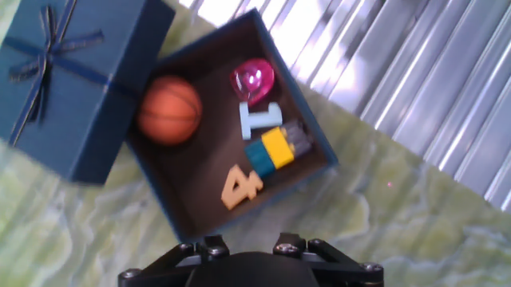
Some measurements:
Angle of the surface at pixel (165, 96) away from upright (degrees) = 74
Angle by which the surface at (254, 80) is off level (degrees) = 13
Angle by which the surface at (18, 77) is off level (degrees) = 25
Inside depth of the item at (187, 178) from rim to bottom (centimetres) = 6
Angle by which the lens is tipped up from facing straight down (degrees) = 3
